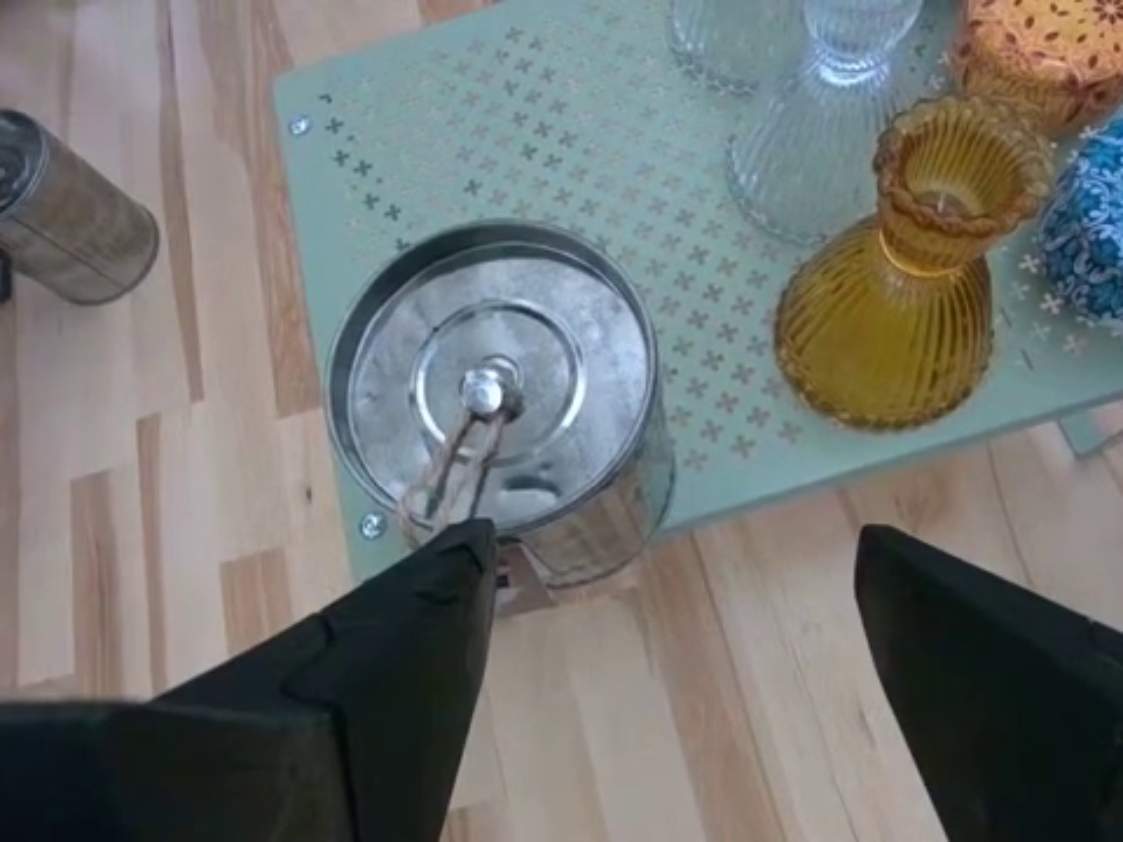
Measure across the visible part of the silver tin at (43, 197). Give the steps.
Physical size: about 6.6 cm
Edge pixels: (10, 257), (70, 151)
Apparent size = sqrt((70 - 10)^2 + (257 - 151)^2) = 122 px
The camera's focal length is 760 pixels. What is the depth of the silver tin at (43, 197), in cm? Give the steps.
Distance from the camera = focal length * physical size / apparent size = 760 * 6.6 / 122 = 41.1 cm
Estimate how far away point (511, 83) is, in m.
0.297
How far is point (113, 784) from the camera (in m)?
0.036
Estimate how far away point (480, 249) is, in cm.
17.8
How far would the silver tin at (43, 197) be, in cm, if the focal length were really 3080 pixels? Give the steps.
Distance from the camera = focal length * physical size / apparent size = 3080 * 6.6 / 122 = 166.6 cm
